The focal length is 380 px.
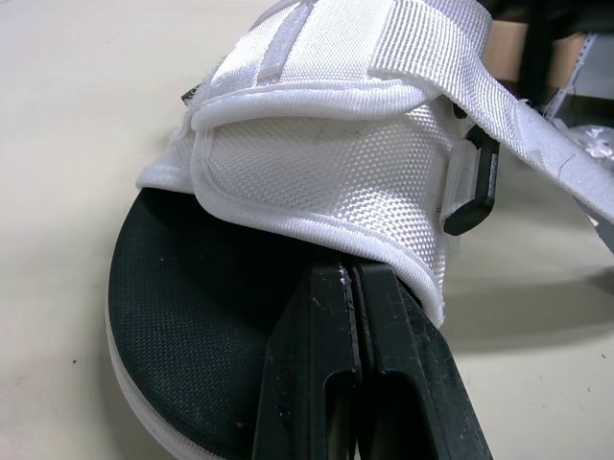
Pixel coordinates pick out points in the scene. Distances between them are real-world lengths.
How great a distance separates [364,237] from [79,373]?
0.278 feet

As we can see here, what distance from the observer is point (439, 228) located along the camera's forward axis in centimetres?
9.9

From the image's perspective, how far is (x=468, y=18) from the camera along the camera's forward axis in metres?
0.100

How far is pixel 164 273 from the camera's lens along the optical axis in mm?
106

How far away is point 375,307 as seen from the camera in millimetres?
65

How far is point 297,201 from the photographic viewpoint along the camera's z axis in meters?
0.084

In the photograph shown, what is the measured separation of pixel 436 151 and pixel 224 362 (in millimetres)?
75

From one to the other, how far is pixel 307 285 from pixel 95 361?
72 millimetres

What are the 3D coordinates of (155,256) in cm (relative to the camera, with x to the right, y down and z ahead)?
(-4.4, 0.7, 11.0)

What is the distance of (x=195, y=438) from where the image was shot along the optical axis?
78 mm

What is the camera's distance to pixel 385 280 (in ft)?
0.230

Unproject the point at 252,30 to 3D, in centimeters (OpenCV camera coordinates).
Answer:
(-1.7, -6.2, 11.6)

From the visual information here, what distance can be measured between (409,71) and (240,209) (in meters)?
0.050

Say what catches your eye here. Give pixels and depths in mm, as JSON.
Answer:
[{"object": "black-soled white woven sandal", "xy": [317, 163], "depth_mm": 86}]

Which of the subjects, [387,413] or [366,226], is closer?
[387,413]

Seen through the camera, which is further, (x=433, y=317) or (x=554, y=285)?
(x=554, y=285)

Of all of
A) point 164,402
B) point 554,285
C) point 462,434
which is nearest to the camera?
point 462,434

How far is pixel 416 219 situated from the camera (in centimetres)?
9.2
